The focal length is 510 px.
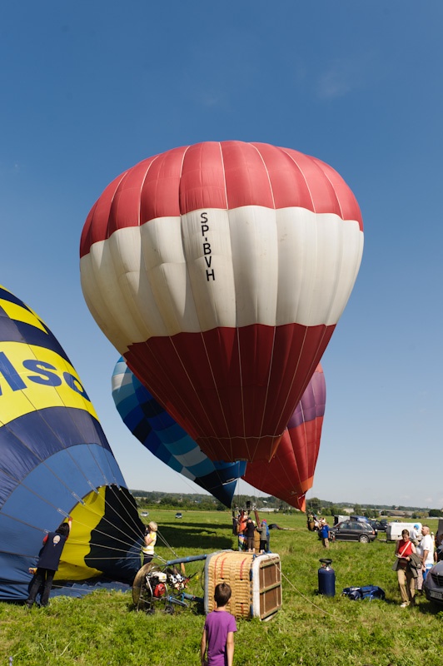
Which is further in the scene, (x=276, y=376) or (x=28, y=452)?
(x=276, y=376)

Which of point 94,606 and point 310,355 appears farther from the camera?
point 310,355

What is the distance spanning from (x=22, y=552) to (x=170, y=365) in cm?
555

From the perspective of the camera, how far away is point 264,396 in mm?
12641

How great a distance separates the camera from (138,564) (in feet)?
31.4

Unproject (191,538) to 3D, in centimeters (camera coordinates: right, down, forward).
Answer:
(-112, 779, 1941)

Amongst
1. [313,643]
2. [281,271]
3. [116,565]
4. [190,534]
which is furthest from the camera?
[190,534]

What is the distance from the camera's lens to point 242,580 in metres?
7.39

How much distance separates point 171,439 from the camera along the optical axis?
20.7 metres

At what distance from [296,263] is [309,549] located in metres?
10.4

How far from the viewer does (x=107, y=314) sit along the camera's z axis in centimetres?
1301

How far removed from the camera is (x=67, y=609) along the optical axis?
7.46 meters

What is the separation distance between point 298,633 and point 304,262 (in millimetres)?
7554

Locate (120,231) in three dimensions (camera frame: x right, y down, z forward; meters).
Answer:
(-2.40, -2.42, 12.15)

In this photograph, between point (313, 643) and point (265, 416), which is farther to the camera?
point (265, 416)

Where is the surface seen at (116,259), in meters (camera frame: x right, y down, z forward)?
(-2.49, -1.75, 12.17)

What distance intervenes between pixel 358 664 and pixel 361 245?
395 inches

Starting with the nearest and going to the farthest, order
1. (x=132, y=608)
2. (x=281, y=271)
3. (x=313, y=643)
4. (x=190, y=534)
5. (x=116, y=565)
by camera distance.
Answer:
(x=313, y=643) → (x=132, y=608) → (x=116, y=565) → (x=281, y=271) → (x=190, y=534)

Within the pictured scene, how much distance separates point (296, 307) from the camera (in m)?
12.0

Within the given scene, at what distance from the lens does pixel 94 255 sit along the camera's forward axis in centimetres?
1274

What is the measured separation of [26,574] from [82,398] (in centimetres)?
357

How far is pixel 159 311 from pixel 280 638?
293 inches

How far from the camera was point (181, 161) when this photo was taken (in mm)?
12516
